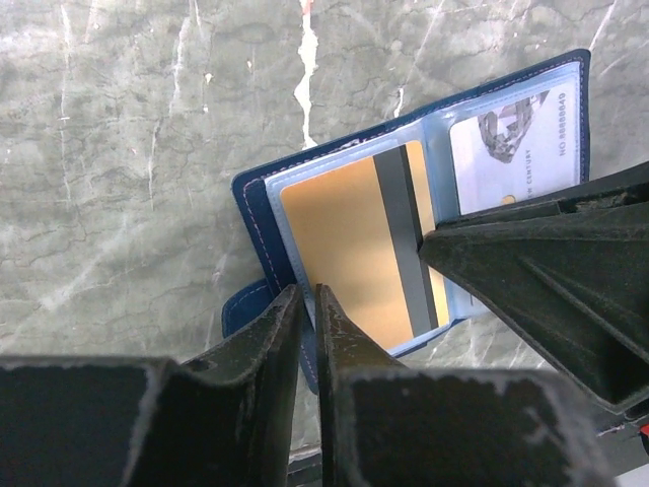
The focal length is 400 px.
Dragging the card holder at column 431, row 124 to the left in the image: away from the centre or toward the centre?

toward the centre

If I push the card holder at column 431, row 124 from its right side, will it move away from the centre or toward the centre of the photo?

toward the centre

